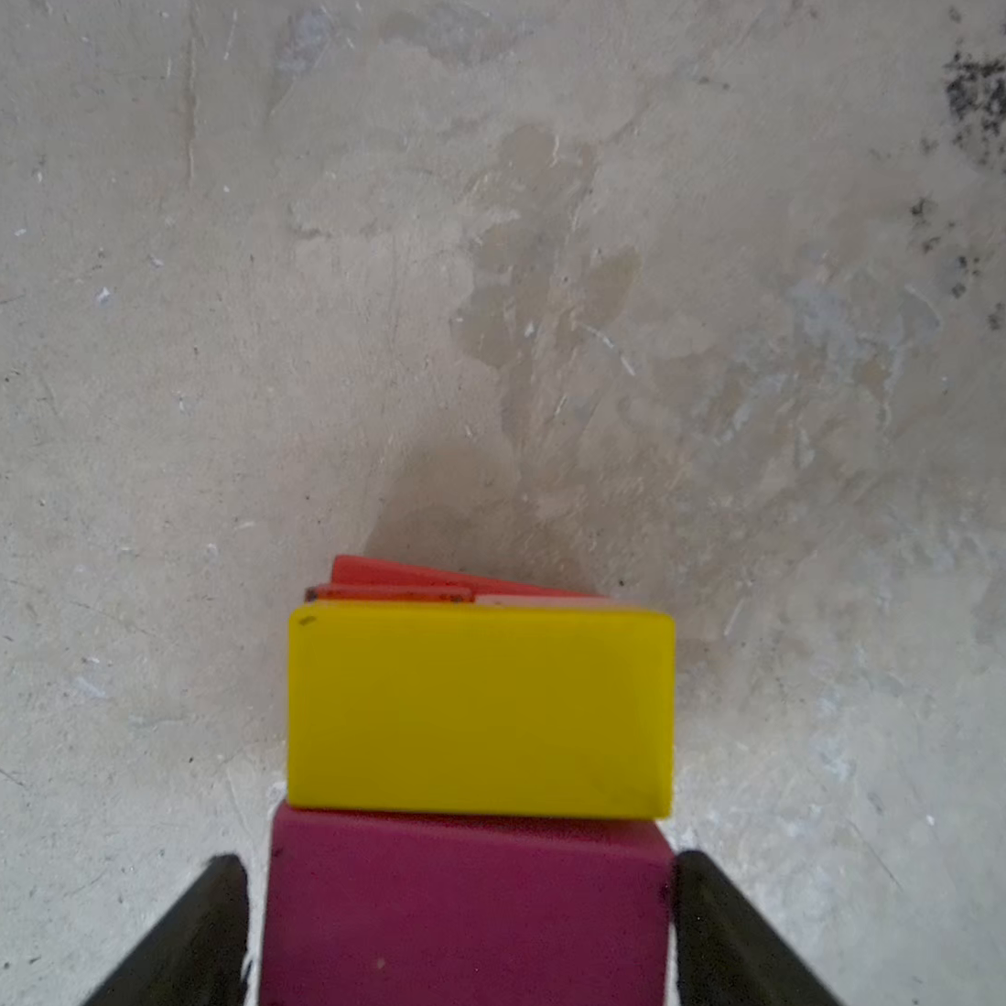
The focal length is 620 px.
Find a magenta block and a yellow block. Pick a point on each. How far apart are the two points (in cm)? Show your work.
Magenta block: at (463, 935), depth ~ 8.9 cm
Yellow block: at (477, 710), depth ~ 9.2 cm
Difference across the image ~ 3.0 cm
Depth difference = 9.2 - 8.9 = 0.3 cm
Straight-line distance = sqrt(difference across the image**2 + depth difference**2) = sqrt(3.0**2 + 0.3**2) = 3.0 cm
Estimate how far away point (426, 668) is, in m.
0.092
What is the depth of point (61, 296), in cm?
15.7
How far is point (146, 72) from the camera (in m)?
0.159
